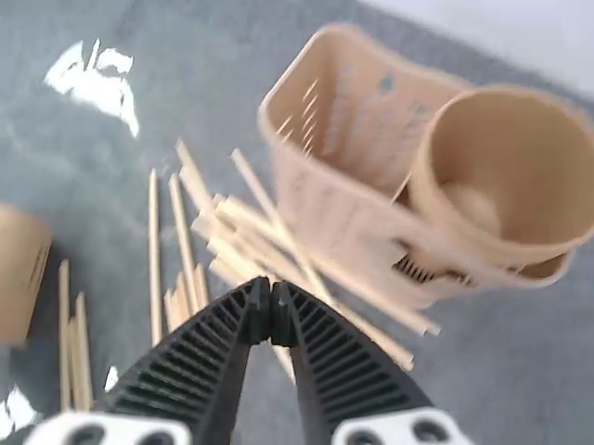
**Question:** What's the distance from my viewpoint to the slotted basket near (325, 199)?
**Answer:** about 8.7 in

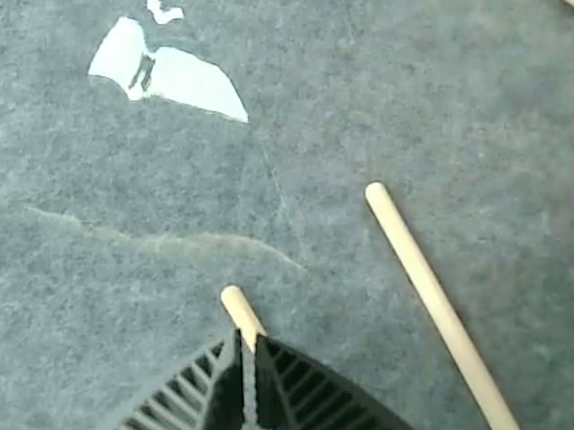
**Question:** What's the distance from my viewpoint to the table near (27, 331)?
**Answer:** about 6.4 in

